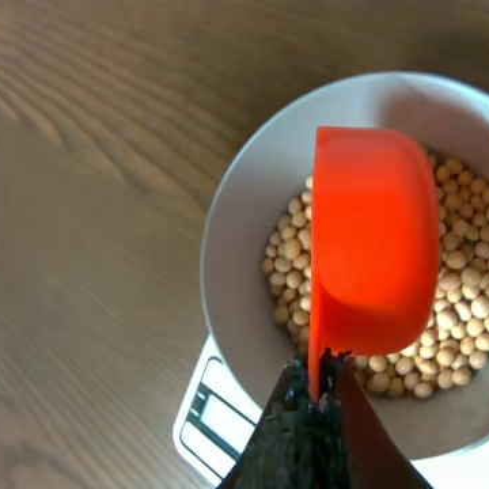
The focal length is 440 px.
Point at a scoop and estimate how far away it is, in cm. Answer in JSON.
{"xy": [372, 192], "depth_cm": 9.6}
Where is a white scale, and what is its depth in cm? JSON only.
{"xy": [219, 412], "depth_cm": 22.3}
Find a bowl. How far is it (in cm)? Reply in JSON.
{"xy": [421, 103], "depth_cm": 14.4}
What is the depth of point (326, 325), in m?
0.096
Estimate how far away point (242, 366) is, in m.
0.152
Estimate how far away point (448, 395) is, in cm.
15.0
